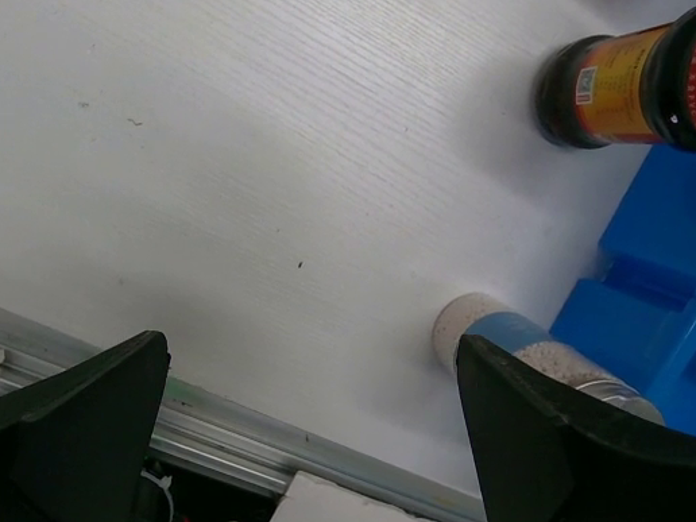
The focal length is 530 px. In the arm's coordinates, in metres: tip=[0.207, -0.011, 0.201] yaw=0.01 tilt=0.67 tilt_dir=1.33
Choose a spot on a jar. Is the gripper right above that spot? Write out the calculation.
Jar: at (684, 84)
Going straight down, the gripper lands at: (264, 240)
Gap right in the image ≈ 0.166 m
Gap up in the image ≈ 0.080 m
Image right, in the arm's axes = (cos(yaw), sin(yaw)) = (cos(0.01), sin(0.01)) = (1.000, 0.010)
Image up, in the arm's axes = (-sin(yaw), cos(yaw)) = (-0.010, 1.000)
Move = gap right × image right + gap up × image up = 0.166 × (1.000, 0.010) + 0.080 × (-0.010, 1.000) = (0.165, 0.082) m
New position = tip + move = (0.207, -0.011) + (0.165, 0.082) = (0.372, 0.071) m
Length of the move = √(0.165² + 0.082²) = 0.184 m
Lined up (within 0.02 m)? 0.184 ≥ 0.02, so no
